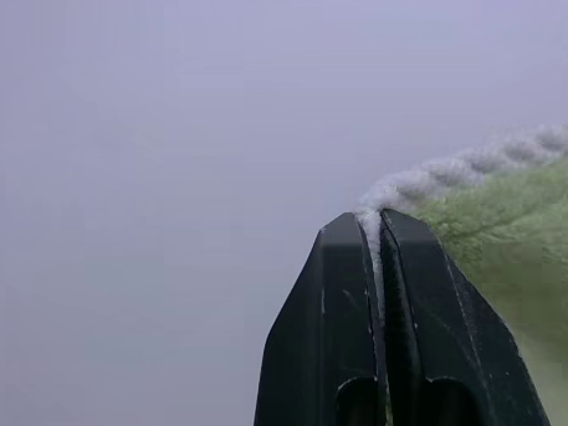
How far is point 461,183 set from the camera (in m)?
0.102

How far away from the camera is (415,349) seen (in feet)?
0.213

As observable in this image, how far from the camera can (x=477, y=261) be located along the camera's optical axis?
3.81 inches

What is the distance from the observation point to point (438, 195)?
0.101m

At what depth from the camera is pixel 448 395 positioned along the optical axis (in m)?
0.062

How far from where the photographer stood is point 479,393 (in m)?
0.060

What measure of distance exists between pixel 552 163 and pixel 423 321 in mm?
57

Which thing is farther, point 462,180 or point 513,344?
point 462,180

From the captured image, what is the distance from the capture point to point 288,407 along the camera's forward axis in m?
0.062

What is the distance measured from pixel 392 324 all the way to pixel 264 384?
0.068 feet

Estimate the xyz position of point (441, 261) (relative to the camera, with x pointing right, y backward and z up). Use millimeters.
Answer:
(25, -77, -8)

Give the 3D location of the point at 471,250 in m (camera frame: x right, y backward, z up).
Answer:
(0.038, -0.096, -0.008)

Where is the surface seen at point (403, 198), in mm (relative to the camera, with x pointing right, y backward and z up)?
(26, -105, 3)

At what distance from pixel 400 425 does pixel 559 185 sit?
6.3 cm

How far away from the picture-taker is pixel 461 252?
0.316 ft

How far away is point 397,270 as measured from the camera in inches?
3.00

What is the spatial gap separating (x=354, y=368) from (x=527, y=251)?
5.2 centimetres

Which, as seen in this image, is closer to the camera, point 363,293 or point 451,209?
point 363,293

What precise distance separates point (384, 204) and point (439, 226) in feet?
0.053
